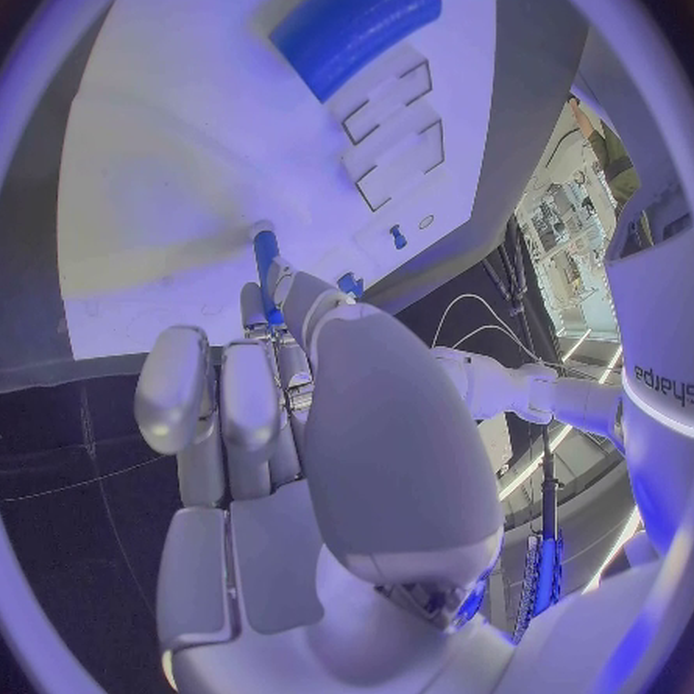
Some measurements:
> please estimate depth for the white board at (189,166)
Looks like 7.3 cm.
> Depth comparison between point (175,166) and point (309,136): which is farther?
Point (309,136), it's more distant.
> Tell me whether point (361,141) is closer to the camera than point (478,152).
yes
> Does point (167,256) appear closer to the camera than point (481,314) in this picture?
yes
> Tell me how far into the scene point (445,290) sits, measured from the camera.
The camera is 70.9 cm from point (445,290).
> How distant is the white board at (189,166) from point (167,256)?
The distance is about 5.9 cm.
